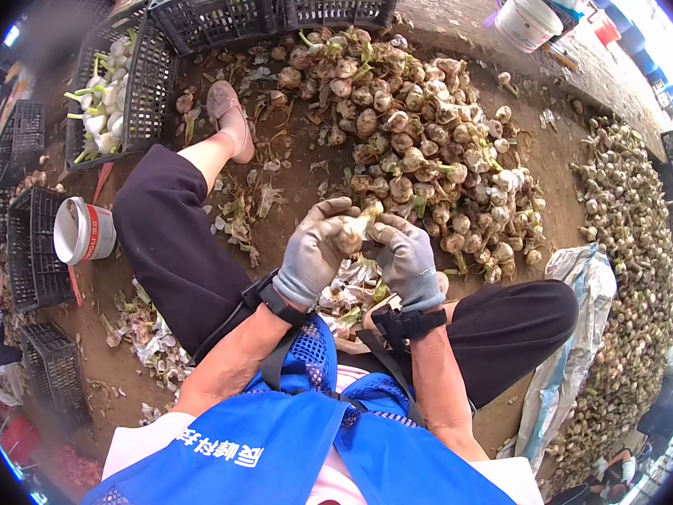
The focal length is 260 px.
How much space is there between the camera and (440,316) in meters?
0.309

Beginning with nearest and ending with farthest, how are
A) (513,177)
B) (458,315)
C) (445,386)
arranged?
(445,386)
(458,315)
(513,177)

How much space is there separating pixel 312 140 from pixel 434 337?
0.544 m

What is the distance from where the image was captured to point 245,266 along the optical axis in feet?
2.079

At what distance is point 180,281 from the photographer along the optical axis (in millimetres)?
277

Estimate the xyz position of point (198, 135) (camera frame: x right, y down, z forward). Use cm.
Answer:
(-39.0, -32.6, 60.6)

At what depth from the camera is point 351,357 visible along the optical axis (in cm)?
42.0

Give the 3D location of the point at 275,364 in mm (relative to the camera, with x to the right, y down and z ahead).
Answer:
(-74, 134, 286)

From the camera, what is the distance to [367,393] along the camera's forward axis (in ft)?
0.979

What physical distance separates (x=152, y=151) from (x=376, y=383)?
1.487ft

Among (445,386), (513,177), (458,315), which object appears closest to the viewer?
(445,386)

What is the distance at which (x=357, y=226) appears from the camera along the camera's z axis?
13.38 inches

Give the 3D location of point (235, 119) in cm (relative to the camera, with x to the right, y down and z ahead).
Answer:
(-24.3, -31.7, 53.1)

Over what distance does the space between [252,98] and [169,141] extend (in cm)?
27.8

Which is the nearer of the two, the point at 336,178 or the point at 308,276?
the point at 308,276

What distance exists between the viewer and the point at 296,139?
62.6 centimetres

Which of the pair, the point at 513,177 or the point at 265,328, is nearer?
the point at 265,328

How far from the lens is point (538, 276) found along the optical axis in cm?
65.6

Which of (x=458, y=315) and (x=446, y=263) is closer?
(x=458, y=315)

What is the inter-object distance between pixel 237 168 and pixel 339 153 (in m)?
0.277

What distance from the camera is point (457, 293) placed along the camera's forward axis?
648mm

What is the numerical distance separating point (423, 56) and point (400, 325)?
0.793m

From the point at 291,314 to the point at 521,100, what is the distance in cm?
98.6
